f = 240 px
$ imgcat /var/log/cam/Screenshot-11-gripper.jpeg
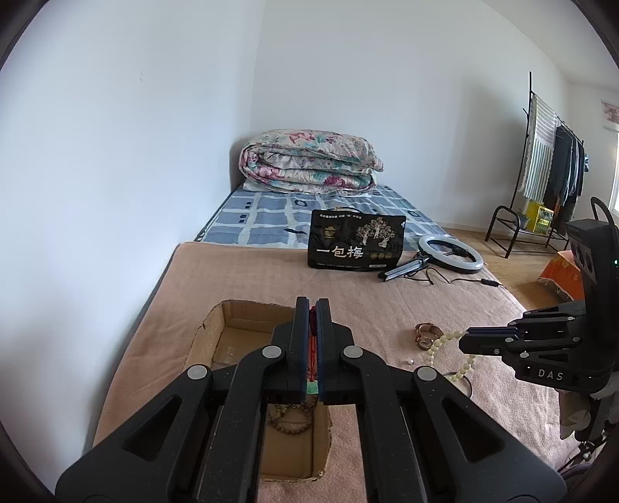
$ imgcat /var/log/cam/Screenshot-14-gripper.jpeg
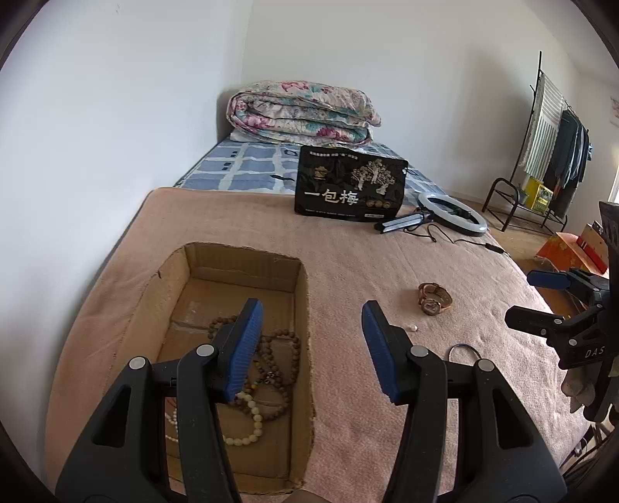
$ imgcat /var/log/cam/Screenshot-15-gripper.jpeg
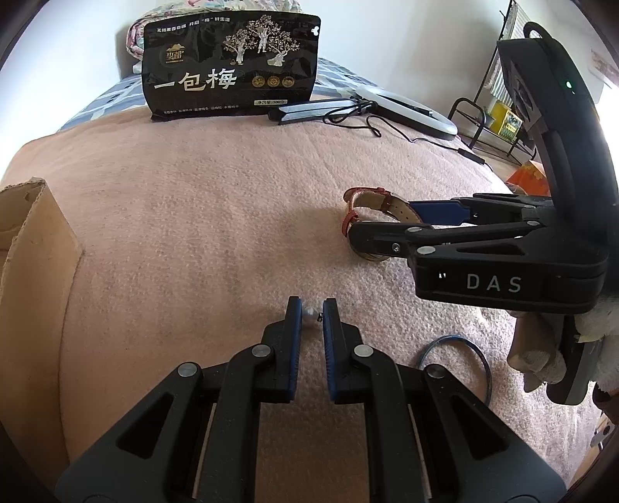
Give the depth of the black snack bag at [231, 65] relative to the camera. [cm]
22.7 centimeters
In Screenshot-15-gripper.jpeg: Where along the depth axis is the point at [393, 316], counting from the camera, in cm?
13.5 centimeters
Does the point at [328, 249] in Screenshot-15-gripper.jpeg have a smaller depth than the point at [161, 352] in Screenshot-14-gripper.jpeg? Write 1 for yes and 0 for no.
1
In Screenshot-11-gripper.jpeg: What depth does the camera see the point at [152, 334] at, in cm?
33.0 centimeters
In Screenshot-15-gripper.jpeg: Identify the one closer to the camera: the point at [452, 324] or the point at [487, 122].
The point at [452, 324]
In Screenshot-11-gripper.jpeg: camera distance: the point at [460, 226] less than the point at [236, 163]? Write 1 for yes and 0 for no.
0
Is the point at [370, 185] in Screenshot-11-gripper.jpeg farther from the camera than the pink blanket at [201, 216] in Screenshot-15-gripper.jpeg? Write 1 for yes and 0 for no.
1
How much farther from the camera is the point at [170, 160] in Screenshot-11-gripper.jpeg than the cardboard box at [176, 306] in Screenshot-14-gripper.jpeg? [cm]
21.1 centimeters
